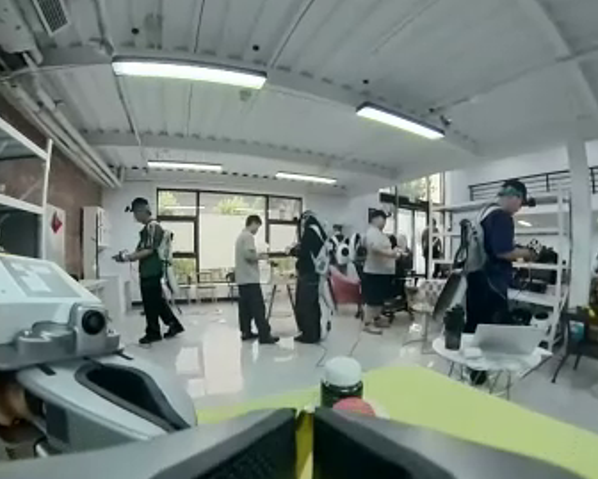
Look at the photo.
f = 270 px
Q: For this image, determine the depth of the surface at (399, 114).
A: The depth is 244.4 centimeters.
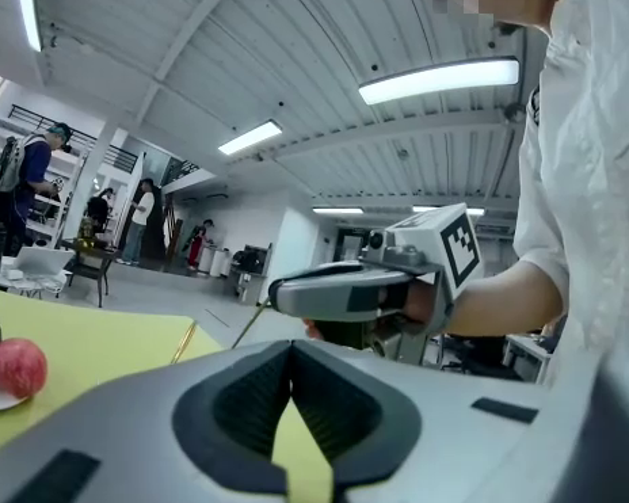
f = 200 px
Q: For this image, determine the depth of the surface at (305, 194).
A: The depth is 421.6 centimeters.
